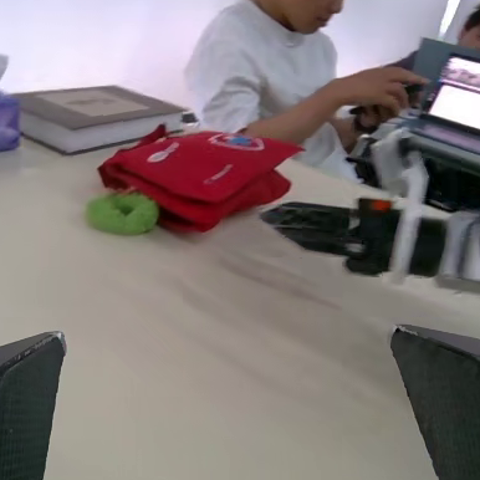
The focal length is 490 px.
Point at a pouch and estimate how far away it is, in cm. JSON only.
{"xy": [202, 172], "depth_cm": 49.6}
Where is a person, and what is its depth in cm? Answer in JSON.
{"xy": [282, 61], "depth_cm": 105.6}
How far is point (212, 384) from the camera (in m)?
0.313
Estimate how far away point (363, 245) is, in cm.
39.0
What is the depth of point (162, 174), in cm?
49.0
